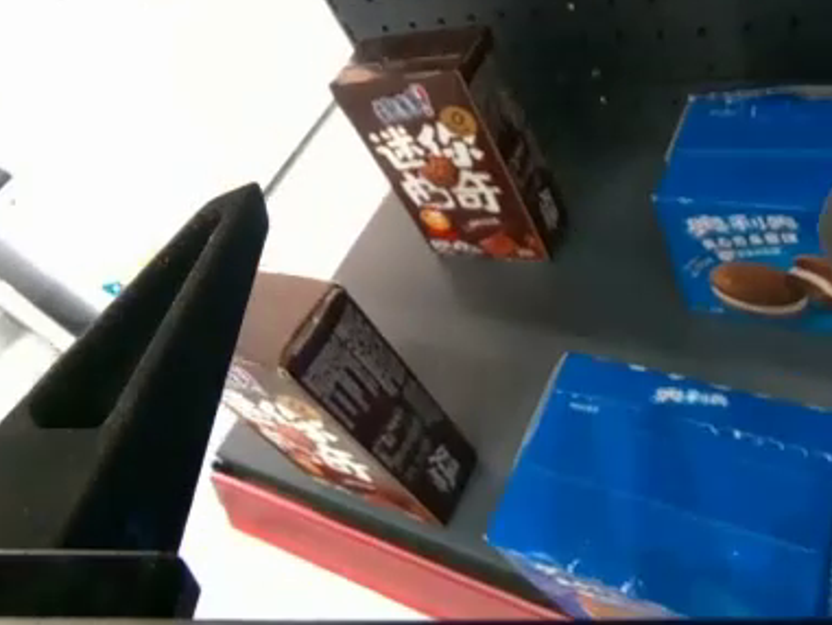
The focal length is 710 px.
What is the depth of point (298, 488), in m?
0.406
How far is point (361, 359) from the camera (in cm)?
29.1
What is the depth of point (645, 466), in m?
0.242
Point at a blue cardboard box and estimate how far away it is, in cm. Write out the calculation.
Location: (776, 143)
Opposite edges: (799, 88), (799, 322)
Size in the image = 322 - 88 = 234 px
True size ≈ 11.2 cm
Distance from the camera = focal length * true size / size in the image = 710 * 11.2 / 234 = 34.0 cm
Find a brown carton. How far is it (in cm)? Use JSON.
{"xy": [422, 95], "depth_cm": 37.6}
